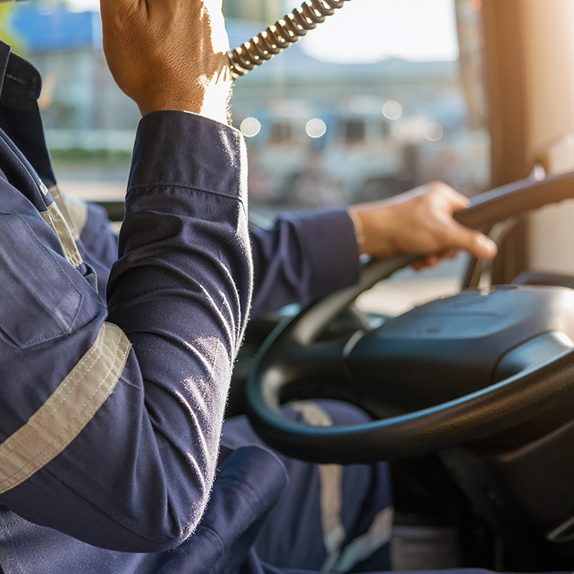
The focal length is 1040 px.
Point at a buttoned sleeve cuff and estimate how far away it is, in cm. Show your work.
Location: (183, 164)
Opposite edges: (135, 143), (246, 164)
Apparent span = √((246 - 135)² + (164 - 143)²) = 113 px
Real span ≈ 11.0 cm
Distance = focal length × real span / apparent span = 1040 × 11.0 / 113 = 101.2 cm
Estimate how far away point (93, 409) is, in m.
0.920
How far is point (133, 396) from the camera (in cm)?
93.6
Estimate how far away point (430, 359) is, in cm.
121.5
